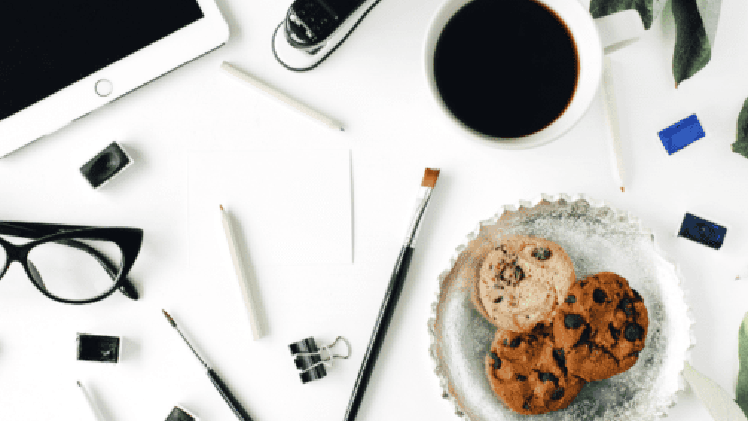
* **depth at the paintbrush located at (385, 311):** 47.6cm
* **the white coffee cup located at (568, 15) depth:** 43.6cm
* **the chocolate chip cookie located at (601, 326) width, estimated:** 6.3cm
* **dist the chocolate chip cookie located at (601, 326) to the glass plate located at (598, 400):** 5.5cm
